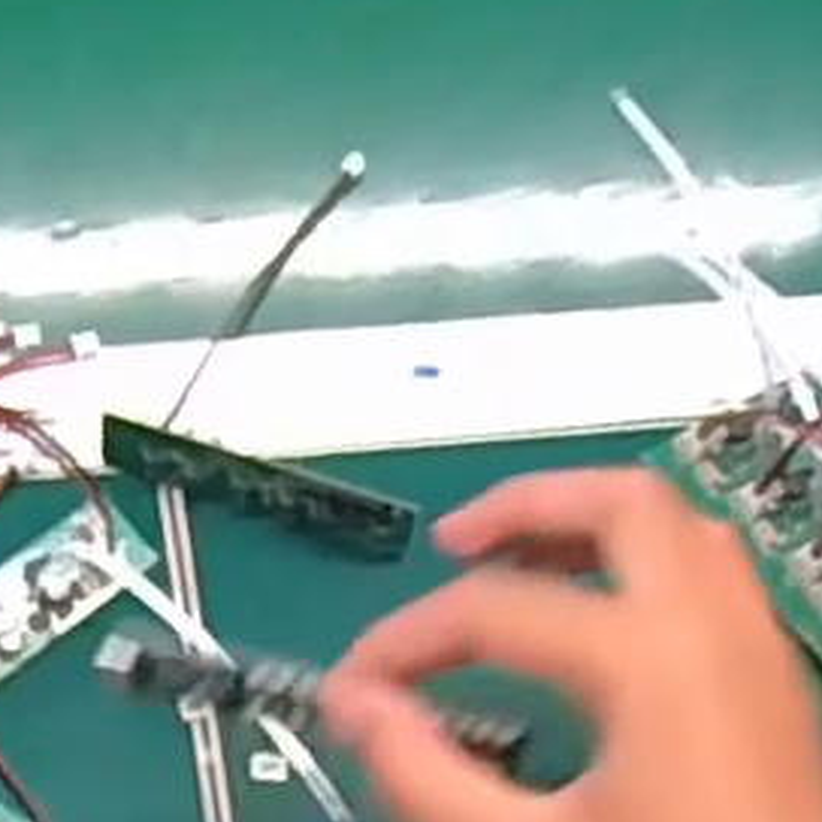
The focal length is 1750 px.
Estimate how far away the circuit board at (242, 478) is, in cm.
44.6
